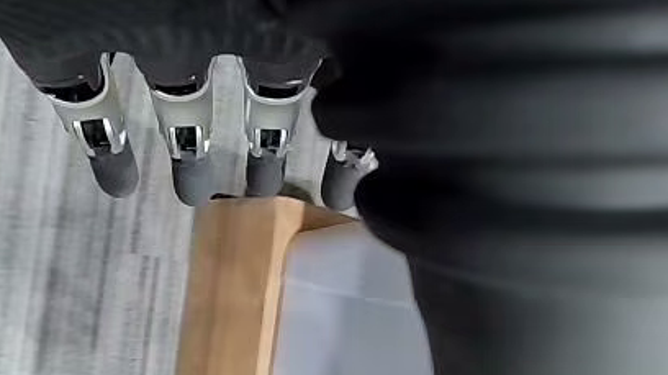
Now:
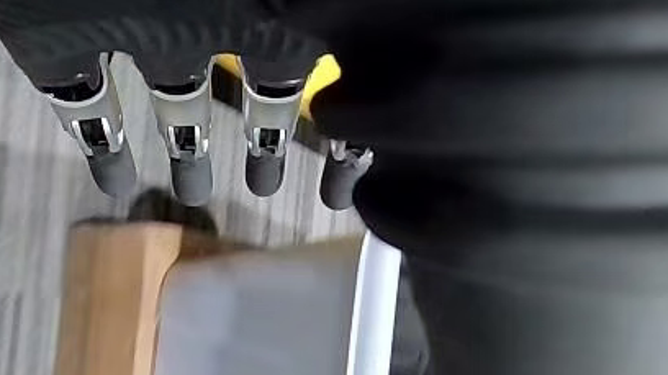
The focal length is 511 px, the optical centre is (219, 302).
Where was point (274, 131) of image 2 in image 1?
on the gripper
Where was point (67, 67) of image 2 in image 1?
on the gripper
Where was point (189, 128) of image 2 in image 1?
on the gripper
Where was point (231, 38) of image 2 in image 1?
on the gripper
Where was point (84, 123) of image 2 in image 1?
on the gripper
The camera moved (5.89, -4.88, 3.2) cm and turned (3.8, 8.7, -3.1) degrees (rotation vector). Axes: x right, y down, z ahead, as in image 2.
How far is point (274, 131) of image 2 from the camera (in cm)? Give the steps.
Match in image 1: it moves with the camera, so can't triangulate
Estimated depth ≈ 15.7 cm
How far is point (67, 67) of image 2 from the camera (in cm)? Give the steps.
Match in image 1: it moves with the camera, so can't triangulate
Estimated depth ≈ 10.1 cm
